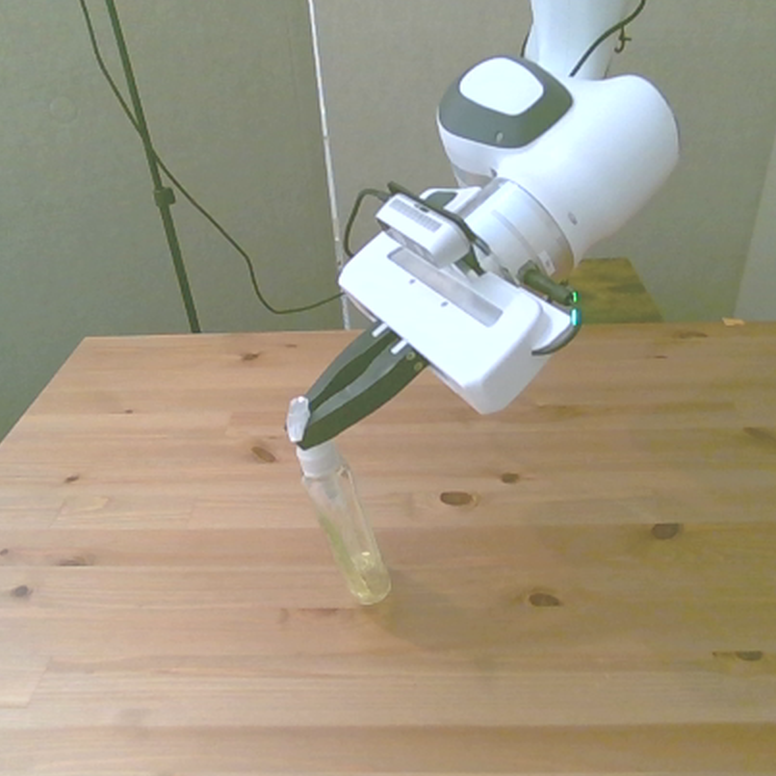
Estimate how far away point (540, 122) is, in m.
0.517
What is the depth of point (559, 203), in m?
0.503
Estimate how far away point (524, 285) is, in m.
0.503
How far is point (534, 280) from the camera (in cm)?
49.8
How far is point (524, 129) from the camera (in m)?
0.517
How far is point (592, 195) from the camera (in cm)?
50.6
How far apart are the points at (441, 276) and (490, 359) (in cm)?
10.2
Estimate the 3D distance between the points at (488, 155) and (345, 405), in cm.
20.6
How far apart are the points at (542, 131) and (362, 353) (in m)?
0.196
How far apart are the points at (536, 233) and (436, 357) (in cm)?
10.8
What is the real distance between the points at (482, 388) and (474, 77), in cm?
24.0
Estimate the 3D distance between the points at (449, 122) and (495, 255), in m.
0.121
